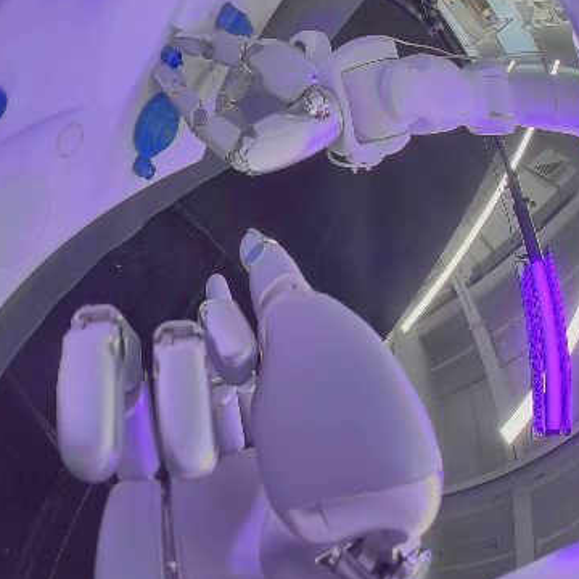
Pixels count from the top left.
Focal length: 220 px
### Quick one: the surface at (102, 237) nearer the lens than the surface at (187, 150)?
Yes

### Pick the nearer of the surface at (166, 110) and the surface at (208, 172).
The surface at (166, 110)

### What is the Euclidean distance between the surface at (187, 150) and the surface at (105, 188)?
0.157 m

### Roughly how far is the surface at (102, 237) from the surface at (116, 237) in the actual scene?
0.035 m

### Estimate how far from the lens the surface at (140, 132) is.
0.168 m

